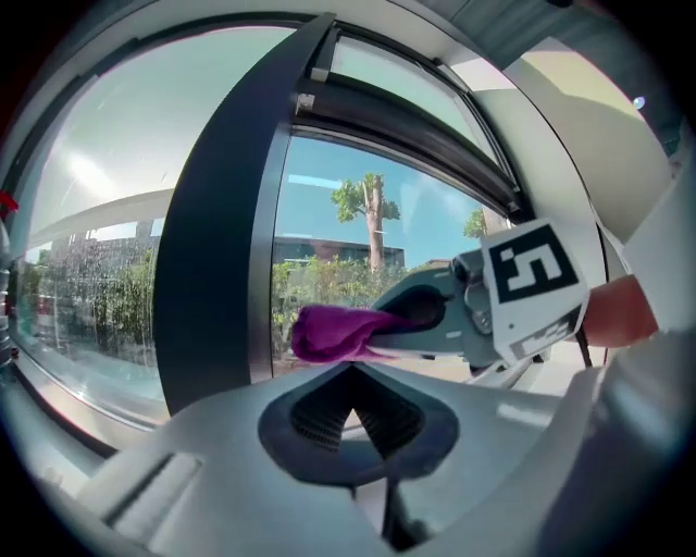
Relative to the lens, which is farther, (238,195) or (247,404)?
(238,195)

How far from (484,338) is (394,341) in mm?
83

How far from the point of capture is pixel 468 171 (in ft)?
1.28

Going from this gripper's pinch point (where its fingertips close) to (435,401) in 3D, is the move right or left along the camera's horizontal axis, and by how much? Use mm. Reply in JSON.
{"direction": "right", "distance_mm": 28}

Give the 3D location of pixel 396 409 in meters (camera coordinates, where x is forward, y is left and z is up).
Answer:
(0.067, -0.022, -0.063)

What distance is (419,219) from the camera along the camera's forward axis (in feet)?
1.39

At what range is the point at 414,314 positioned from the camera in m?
0.19

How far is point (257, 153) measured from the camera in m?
0.11

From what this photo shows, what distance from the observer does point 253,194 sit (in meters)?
0.11

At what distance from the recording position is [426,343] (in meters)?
0.14

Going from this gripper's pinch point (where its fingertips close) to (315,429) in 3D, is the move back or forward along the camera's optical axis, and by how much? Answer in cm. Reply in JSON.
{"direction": "back", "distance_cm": 4.0}

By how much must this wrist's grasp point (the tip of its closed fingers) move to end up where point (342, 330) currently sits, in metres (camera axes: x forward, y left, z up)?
(0.043, 0.017, 0.007)

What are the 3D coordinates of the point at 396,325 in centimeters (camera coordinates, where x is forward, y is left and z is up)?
(17.3, -4.9, -4.8)

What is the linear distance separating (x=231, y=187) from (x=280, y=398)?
0.483 feet

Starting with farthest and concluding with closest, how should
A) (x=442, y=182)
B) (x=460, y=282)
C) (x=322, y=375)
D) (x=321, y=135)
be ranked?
(x=442, y=182) > (x=321, y=135) > (x=460, y=282) > (x=322, y=375)

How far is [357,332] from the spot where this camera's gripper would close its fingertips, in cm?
4.6

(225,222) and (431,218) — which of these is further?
(431,218)

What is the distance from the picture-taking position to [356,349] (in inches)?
6.12

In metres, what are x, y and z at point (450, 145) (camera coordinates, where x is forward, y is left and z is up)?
(0.320, -0.260, 0.359)

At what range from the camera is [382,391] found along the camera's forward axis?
0.253 ft

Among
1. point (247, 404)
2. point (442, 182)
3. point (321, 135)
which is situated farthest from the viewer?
point (442, 182)

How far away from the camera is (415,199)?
411mm

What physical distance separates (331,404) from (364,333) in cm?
8.3

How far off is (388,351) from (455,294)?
0.09 metres

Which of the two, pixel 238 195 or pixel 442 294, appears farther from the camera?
pixel 442 294

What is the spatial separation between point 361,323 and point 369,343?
26 mm

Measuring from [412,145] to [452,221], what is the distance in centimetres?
27.3
